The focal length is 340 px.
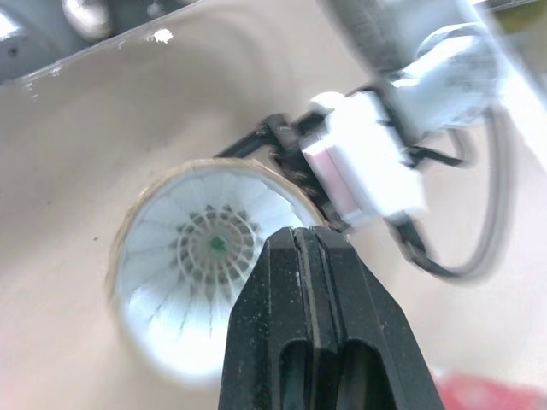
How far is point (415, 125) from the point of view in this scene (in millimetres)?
156

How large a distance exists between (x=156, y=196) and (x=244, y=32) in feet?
0.71

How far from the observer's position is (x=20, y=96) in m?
0.21

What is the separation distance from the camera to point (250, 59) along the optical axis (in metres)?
0.29

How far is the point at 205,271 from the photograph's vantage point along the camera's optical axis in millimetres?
161

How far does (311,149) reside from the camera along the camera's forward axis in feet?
0.48

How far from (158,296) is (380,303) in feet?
0.36

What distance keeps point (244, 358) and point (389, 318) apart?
28 mm

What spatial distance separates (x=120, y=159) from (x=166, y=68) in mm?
80

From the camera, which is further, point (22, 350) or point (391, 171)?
point (22, 350)

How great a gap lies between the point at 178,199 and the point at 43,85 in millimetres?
152

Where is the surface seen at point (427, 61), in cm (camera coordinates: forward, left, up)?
(16.3, -7.4, 7.1)

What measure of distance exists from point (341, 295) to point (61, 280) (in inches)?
7.98

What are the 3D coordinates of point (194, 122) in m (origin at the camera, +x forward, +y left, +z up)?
(0.259, 0.063, 0.065)

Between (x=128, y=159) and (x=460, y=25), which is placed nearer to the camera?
(x=460, y=25)

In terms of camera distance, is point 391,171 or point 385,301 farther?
point 391,171

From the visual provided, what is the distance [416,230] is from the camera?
0.491 ft

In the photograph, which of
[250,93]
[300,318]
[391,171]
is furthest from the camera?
[250,93]

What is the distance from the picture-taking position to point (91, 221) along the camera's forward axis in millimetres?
217

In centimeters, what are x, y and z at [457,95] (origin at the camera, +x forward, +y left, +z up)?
(16.2, -8.9, 5.4)

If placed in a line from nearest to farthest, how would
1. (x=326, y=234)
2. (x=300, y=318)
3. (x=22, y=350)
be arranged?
(x=300, y=318), (x=326, y=234), (x=22, y=350)

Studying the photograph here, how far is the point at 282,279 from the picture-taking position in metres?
0.07

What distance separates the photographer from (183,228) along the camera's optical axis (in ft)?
0.51
